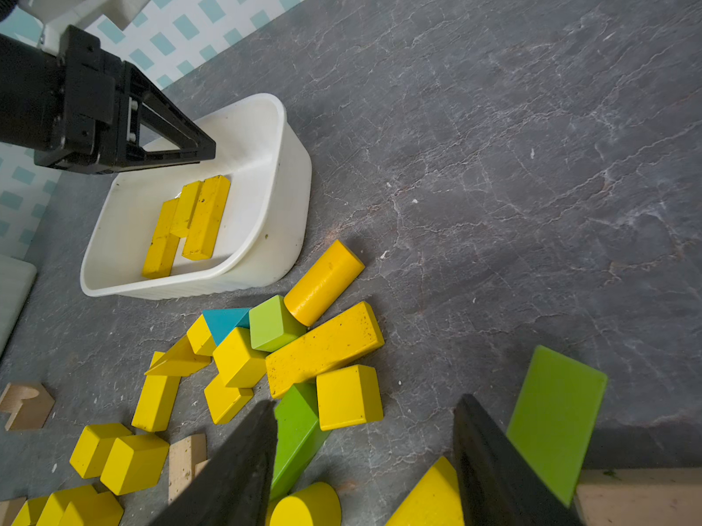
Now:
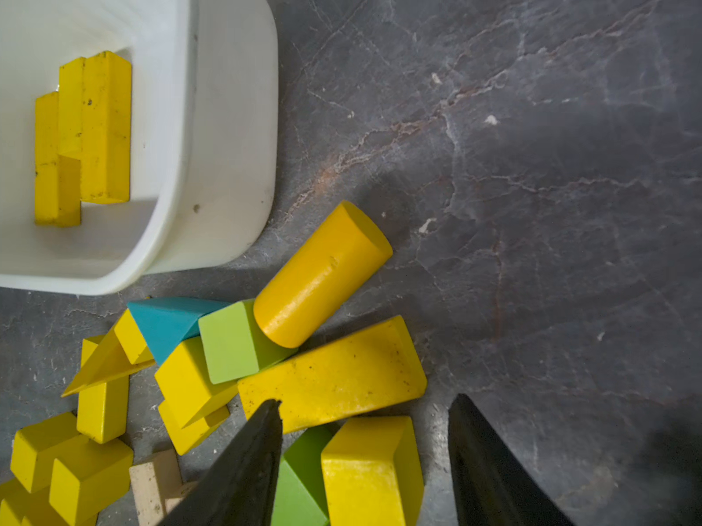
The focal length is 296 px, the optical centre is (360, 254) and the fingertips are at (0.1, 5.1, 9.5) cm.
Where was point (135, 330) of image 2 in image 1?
[203, 326]
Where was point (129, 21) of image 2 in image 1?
[236, 160]
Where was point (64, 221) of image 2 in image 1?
[162, 272]
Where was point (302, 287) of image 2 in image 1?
[315, 285]
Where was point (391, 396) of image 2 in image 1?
[361, 344]
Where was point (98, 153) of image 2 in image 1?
[201, 228]
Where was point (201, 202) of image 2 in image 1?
[269, 233]
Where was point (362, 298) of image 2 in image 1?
[348, 299]
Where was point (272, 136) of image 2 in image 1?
[303, 215]
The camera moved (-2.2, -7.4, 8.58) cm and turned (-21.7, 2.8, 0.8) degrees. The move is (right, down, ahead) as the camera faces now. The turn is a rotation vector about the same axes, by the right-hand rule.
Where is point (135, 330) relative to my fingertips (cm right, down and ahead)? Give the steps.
Same point in image 1: (203, 326)
Lens distortion: small
Without the rotation = (203, 326) rotated by (21.7, -2.8, -0.8) degrees = (188, 215)
Disparity in y = 215 − 330 = -115 px
Pixels from centre = 215 − 254 = -39 px
Depth = (focal length × move down − pixels from centre × move ahead) ÷ disparity = (296 × (-7.4) − (-39) × 8.58) ÷ (-115) = (-2190.4 − (-334.62)) ÷ (-115) = -1855.78 ÷ (-115) = 16.1 cm
Right of the camera ≈ -12.3 cm
Down from the camera ≈ 3.9 cm
Offset = (right, down, depth) − fingertips = (-12.3, 3.9, 16.1) − (0.1, 5.1, 9.5) = (-12.4, -1.2, 6.6) cm
If I closed now, would that point be between the fingertips? no
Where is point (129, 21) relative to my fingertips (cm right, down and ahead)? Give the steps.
Same point in image 1: (236, 160)
Lens distortion: small, but non-square pixels can throw off triangulation
Depth by eye ≈ 18.9 cm
Right of the camera ≈ -14.9 cm
Down from the camera ≈ -14.0 cm
Offset = (right, down, depth) − fingertips = (-14.9, -14.0, 18.9) − (0.1, 5.1, 9.5) = (-15.0, -19.1, 9.4) cm
If I closed now, would that point be between the fingertips? no
